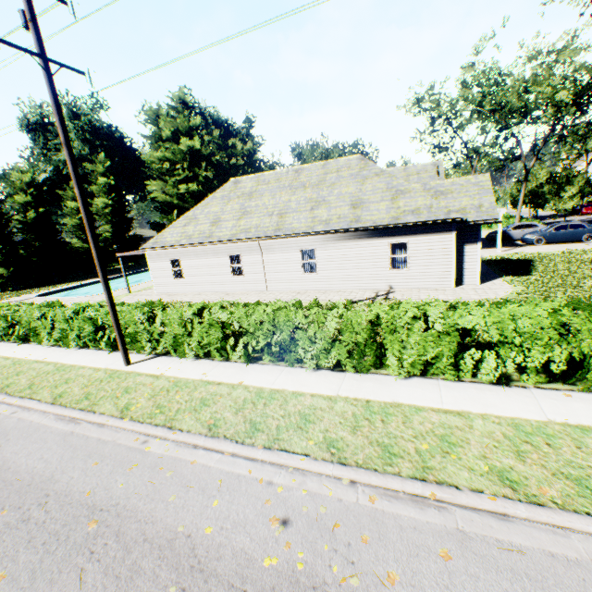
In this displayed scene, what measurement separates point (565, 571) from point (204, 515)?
15.1 feet

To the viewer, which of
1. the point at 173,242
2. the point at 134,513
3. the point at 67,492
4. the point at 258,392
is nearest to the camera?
the point at 134,513

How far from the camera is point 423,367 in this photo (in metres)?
7.31

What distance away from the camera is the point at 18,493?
5332 mm

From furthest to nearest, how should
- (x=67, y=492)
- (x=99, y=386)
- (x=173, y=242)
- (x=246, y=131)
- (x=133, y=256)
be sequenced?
(x=246, y=131) → (x=133, y=256) → (x=173, y=242) → (x=99, y=386) → (x=67, y=492)

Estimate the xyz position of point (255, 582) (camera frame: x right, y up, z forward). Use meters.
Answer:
(-0.49, -3.48, 3.60)

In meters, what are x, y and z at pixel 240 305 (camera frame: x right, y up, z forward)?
(-1.83, -0.32, 9.69)

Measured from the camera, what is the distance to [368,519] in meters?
4.19

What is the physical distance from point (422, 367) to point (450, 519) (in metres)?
3.41

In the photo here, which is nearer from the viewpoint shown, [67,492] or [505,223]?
[67,492]

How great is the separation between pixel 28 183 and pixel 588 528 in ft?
164

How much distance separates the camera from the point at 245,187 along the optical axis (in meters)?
21.9

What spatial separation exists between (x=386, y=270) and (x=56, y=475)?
14760mm

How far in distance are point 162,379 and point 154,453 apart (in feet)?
10.0

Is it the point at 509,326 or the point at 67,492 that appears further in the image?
the point at 509,326

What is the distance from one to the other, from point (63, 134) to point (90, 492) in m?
8.94

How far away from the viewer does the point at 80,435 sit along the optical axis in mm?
6785

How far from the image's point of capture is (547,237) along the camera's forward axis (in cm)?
2339

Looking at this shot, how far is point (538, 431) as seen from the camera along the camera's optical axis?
17.2ft

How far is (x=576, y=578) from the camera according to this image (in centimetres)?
330

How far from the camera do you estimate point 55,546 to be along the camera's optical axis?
4.31 meters

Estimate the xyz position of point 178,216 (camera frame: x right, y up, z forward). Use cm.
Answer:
(-1954, 1310, 4903)

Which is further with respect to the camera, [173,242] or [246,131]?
[246,131]
